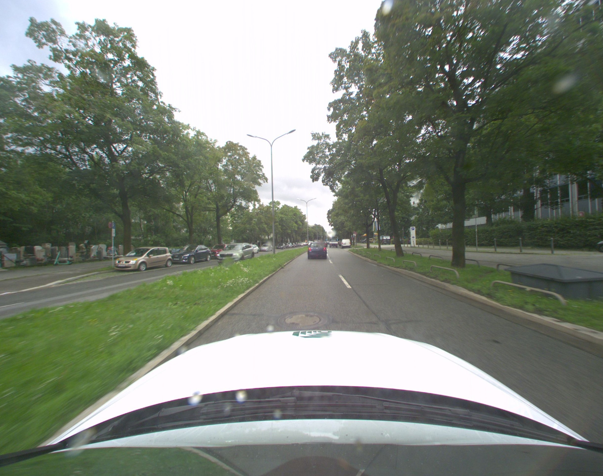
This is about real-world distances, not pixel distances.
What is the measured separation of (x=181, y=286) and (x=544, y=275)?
8.87 metres

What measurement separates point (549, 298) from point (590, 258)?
8705 millimetres

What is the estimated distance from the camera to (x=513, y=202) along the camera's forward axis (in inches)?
891

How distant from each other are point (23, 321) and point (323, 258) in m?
17.2

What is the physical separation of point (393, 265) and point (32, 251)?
2770 cm

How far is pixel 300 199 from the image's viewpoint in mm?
50333

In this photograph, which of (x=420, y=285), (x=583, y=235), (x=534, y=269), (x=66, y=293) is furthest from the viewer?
(x=583, y=235)

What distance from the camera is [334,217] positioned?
2267 inches

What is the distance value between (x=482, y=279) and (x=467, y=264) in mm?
2714

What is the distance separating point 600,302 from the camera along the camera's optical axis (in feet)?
14.3

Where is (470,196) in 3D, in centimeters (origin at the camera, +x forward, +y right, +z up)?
(1046, 753, 180)

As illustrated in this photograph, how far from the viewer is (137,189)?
18.3 m

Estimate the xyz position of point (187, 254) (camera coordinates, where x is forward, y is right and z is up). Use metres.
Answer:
(21.10, -9.81, -1.42)

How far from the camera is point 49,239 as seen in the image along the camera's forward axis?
1050 inches

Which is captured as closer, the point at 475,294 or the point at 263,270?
the point at 475,294

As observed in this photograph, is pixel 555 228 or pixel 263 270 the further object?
pixel 555 228

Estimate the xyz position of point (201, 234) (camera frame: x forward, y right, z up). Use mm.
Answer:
(40895, -16753, 506)

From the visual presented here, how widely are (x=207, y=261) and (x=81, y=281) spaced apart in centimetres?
1176

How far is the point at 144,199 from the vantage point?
2130 cm

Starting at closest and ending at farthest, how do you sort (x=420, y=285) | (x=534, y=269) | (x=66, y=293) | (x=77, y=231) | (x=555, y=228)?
(x=534, y=269)
(x=420, y=285)
(x=66, y=293)
(x=555, y=228)
(x=77, y=231)

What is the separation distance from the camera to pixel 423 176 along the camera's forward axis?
10.0 metres

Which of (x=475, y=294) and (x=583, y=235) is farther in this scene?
(x=583, y=235)

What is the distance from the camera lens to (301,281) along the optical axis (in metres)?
8.89
